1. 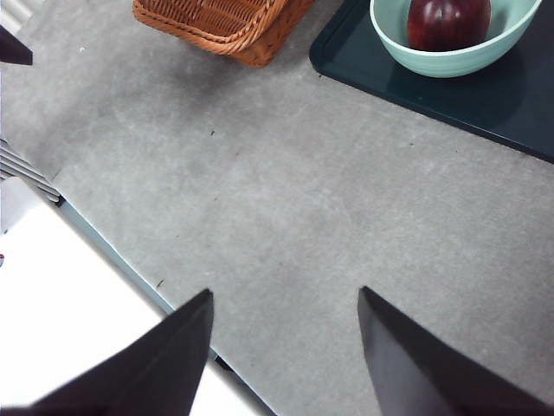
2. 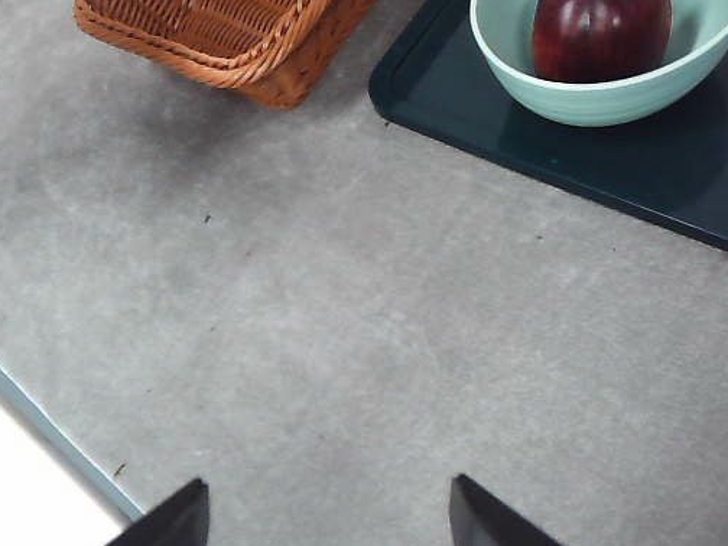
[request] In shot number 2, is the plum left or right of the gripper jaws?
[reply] right
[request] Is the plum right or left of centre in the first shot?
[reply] right
